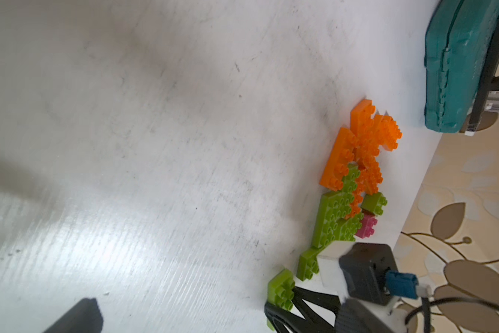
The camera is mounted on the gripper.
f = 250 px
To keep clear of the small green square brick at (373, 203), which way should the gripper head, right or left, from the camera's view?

left

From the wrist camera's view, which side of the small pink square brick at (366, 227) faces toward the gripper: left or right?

left

